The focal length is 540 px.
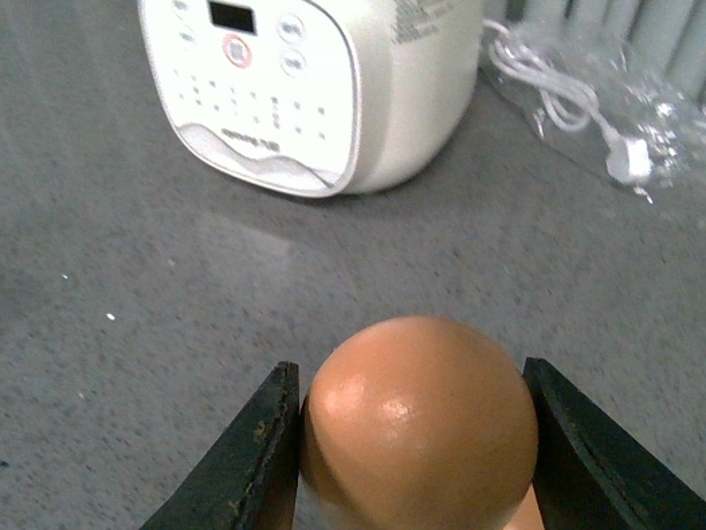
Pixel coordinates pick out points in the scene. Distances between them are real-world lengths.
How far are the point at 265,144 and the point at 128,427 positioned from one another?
182mm

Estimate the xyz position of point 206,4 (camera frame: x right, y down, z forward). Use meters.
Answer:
(-0.081, -0.144, 0.291)

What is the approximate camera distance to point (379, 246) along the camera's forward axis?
0.35 metres

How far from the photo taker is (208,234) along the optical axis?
365 mm

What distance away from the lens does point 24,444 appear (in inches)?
10.17

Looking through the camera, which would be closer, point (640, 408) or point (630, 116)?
point (640, 408)

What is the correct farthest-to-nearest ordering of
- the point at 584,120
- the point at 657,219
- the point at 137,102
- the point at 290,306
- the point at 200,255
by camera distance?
the point at 137,102 → the point at 584,120 → the point at 657,219 → the point at 200,255 → the point at 290,306

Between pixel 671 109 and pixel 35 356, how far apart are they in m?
0.45

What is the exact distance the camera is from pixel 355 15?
0.27 m

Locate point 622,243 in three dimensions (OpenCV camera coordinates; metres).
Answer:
(0.181, -0.015, 0.357)

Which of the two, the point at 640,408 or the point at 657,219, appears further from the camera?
the point at 657,219

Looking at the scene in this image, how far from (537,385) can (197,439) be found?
0.21 m

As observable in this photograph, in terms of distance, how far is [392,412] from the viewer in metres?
0.08

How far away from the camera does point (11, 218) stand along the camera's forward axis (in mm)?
378

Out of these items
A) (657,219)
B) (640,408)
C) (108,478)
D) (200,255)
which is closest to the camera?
(108,478)

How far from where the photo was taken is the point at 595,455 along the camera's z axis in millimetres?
73

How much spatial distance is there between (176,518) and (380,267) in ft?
0.93

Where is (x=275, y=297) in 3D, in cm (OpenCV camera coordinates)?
(-4.7, 1.9, 32.4)

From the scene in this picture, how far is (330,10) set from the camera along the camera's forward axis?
0.864 feet

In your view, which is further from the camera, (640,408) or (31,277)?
(31,277)

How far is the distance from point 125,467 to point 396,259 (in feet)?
0.63

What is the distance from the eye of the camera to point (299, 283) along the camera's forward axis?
332 mm

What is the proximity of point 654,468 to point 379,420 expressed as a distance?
3.8cm
